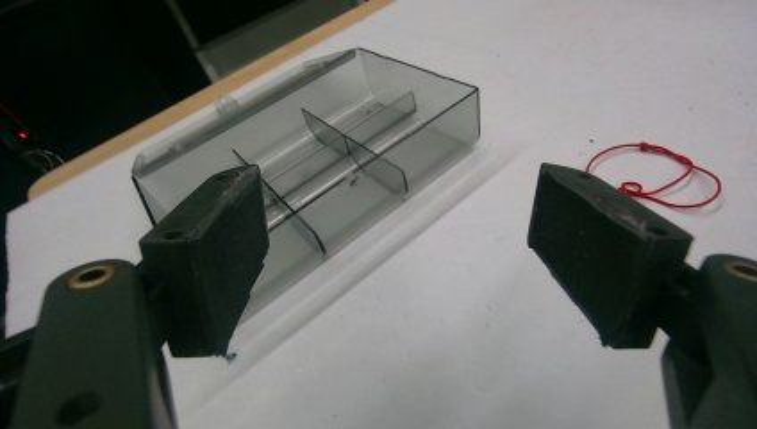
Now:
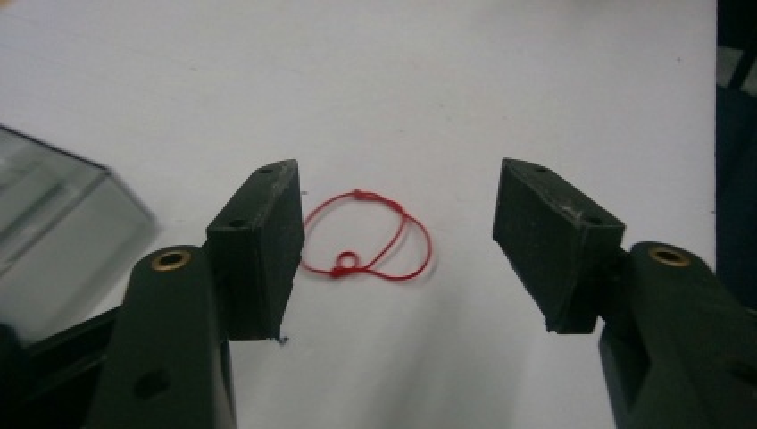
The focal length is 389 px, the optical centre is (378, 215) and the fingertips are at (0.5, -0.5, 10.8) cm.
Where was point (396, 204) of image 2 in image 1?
[683, 157]
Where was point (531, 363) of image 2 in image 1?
out of view
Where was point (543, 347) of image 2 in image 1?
out of view
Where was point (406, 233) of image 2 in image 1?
[690, 178]
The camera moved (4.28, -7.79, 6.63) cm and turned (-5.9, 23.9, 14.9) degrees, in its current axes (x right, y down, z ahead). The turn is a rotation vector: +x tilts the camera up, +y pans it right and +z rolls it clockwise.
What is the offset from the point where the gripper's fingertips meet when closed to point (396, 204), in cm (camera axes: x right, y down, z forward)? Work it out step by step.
In image 1: (683, 157)
Lens distortion: small
Corrected for the turn = (683, 157) rotated by (5.9, -23.9, -14.9) degrees = (458, 84)
Disparity in y = 84 - 204 = -120 px
Pixels from centre = 84 - 215 = -131 px
Depth = (focal length × move down - pixels from centre × move ahead) / disparity = (389 × (-7.79) - (-131) × 6.63) / (-120) = (-3030.31 - (-868.53)) / (-120) = -2161.78 / (-120) = 18.0 cm
Right of the camera = (x - centre x) × depth / focal length = (396 - 378) × 18.0 / 389 = 0.8 cm
Down from the camera = (y - centre y) × depth / focal length = (204 - 215) × 18.0 / 389 = -0.5 cm
From the fingertips = (right, down, depth) - fingertips = (0.8, -0.5, 18.0) - (0.5, -0.5, 10.8) = (0.3, 0.0, 7.2) cm
Is that point where the fingertips would close? no
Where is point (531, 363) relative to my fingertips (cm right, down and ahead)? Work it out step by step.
In image 1: out of view, so can't triangulate
Depth ≈ 13.8 cm
Right of the camera = (x - centre x) × depth / focal length = (531 - 378) × 13.8 / 389 = 5.4 cm
Down from the camera = (y - centre y) × depth / focal length = (363 - 215) × 13.8 / 389 = 5.3 cm
From the fingertips = (right, down, depth) - fingertips = (5.4, 5.3, 13.8) - (0.5, -0.5, 10.8) = (4.9, 5.8, 3.0) cm
Is that point where the fingertips would close? no
